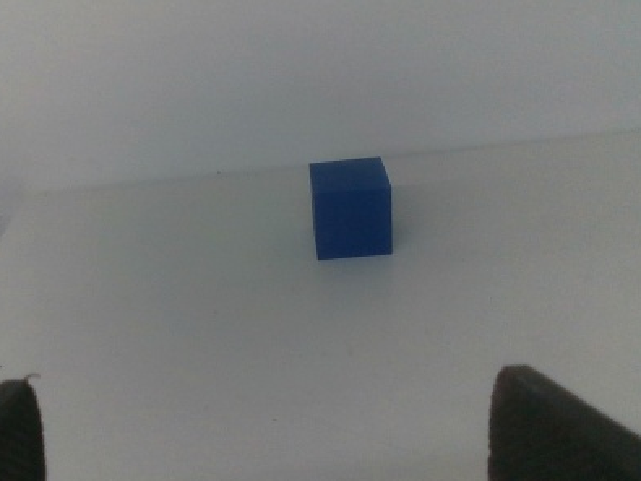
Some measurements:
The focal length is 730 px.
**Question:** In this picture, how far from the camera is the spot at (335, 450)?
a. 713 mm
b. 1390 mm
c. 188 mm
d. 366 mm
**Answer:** d

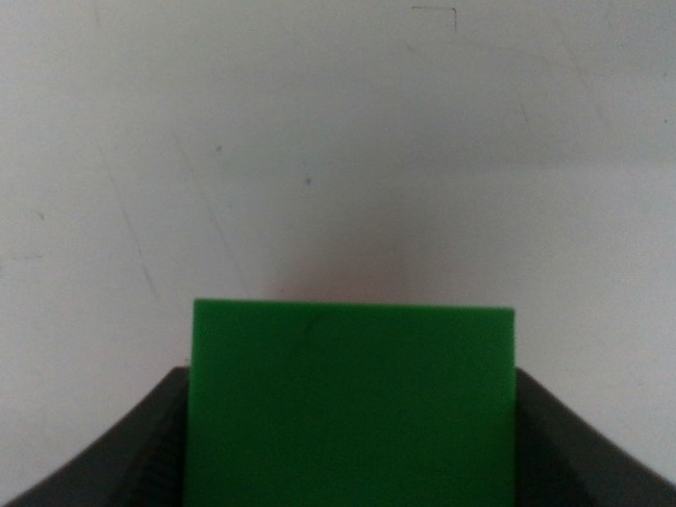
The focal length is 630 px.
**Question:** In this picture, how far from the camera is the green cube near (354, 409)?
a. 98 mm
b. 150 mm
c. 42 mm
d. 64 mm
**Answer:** a

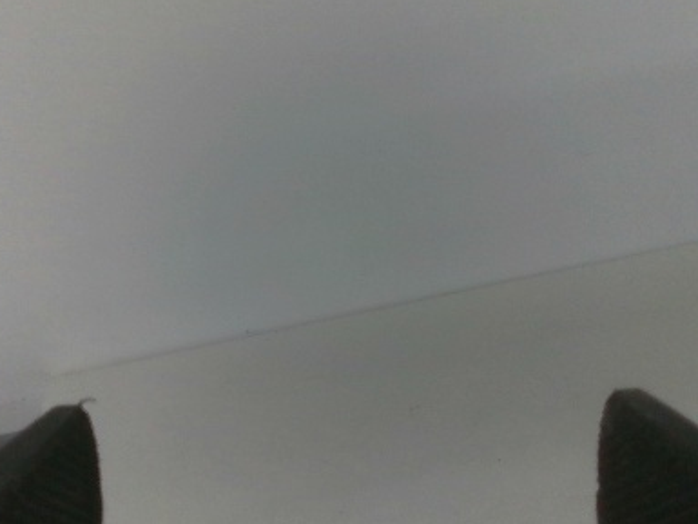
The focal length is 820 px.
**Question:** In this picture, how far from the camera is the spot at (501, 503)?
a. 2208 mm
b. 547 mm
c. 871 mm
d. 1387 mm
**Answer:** b

